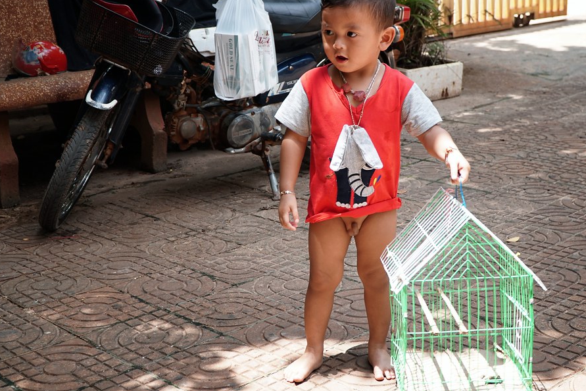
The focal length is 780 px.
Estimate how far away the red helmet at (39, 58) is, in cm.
525.4
